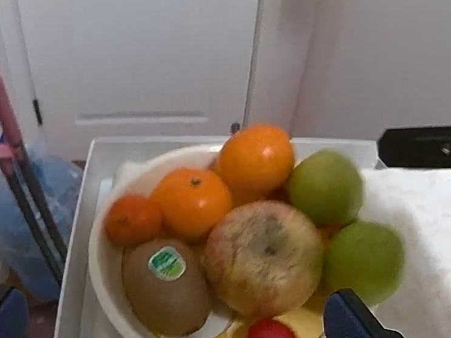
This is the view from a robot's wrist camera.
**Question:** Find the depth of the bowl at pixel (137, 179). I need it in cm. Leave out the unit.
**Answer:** 27.8

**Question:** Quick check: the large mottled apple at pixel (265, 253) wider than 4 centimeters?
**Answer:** yep

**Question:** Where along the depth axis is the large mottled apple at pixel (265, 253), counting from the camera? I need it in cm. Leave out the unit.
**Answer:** 19.9

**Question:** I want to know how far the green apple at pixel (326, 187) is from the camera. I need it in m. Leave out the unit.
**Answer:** 0.235

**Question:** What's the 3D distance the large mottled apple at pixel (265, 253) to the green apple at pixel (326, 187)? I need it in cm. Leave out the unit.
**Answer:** 7.1

